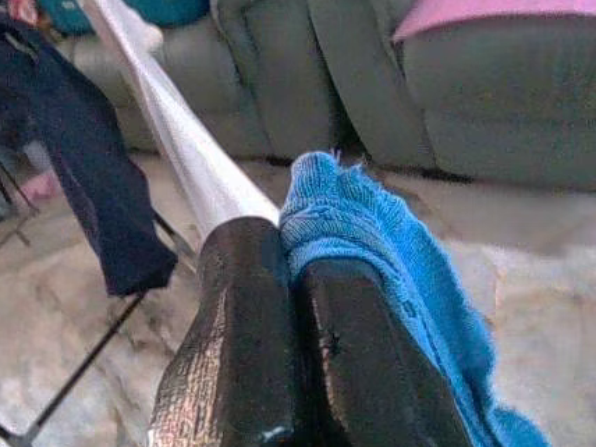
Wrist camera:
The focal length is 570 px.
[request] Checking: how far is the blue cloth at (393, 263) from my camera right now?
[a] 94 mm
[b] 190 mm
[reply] a
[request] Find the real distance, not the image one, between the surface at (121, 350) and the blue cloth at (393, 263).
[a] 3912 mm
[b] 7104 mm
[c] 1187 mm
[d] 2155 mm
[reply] c
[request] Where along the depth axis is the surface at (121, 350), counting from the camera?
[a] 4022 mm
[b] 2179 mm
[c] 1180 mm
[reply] c
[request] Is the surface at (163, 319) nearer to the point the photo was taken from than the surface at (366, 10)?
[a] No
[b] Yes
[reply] a
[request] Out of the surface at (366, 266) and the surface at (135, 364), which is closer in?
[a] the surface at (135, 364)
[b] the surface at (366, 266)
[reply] b
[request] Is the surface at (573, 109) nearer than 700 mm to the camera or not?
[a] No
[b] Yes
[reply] a
